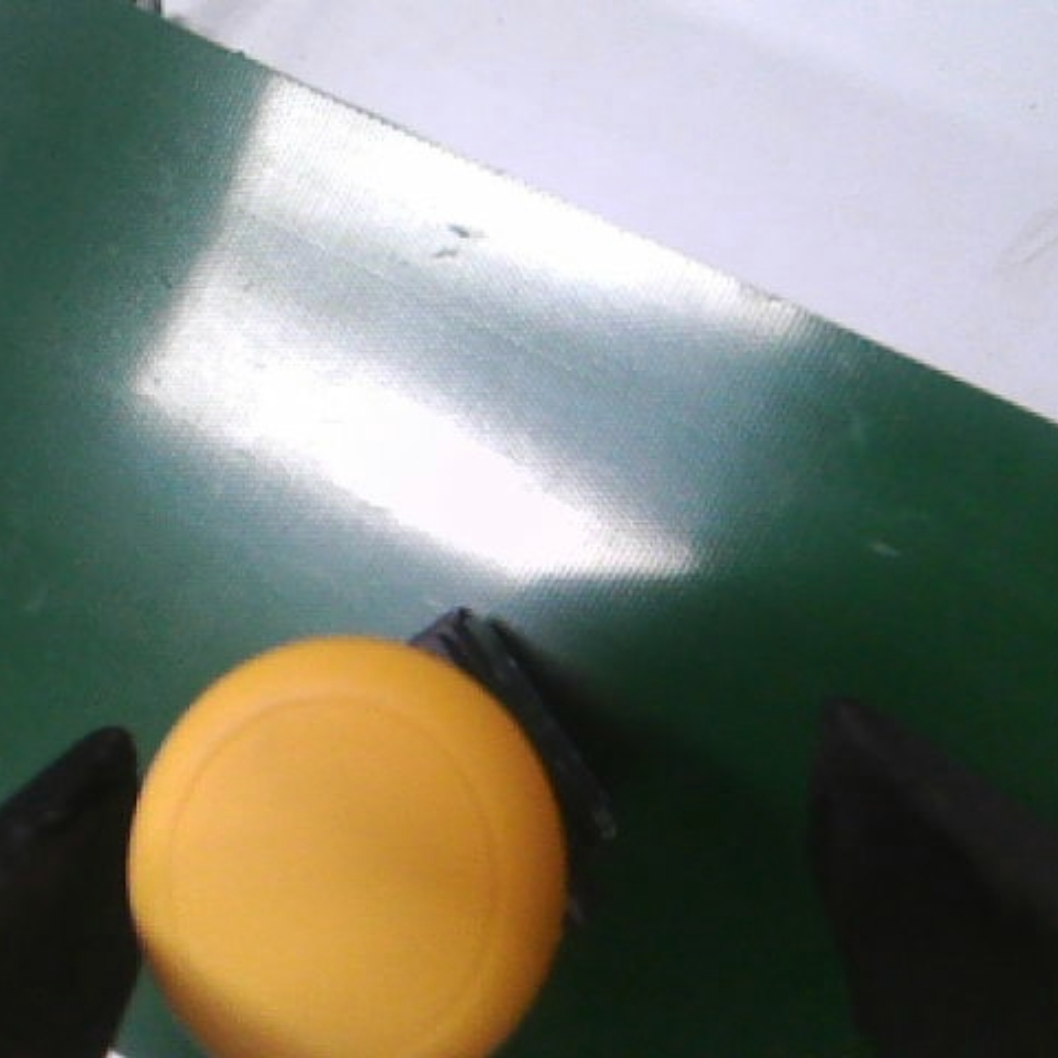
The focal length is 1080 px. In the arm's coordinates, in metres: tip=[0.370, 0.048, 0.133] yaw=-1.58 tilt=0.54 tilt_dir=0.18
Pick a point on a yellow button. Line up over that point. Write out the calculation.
Yellow button: at (347, 849)
Spot straight below the gripper: (492, 801)
Offset right in the image ≈ -0.008 m
Offset up in the image ≈ 0.000 m
Image right, in the arm's axes = (cos(yaw), sin(yaw)) = (cos(-1.58), sin(-1.58)) = (-0.009, -1.000)
Image up, in the arm's axes = (-sin(yaw), cos(yaw)) = (1.000, -0.009)
Move = offset right × image right + offset up × image up = -0.008 × (-0.009, -1.000) + 0.000 × (1.000, -0.009) = (0.000, 0.008) m
Goal = tip + move = (0.370, 0.048) + (0.000, 0.008) = (0.370, 0.056) m
Distance to move = √(0.000² + 0.008²) = 0.008 m
Lined up to begin with (within 0.02 m)? 0.008 < 0.02, so yes
